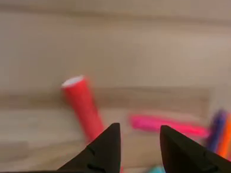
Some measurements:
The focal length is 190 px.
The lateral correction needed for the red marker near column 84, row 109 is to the left.
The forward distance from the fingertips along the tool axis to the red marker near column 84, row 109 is 4.3 cm.
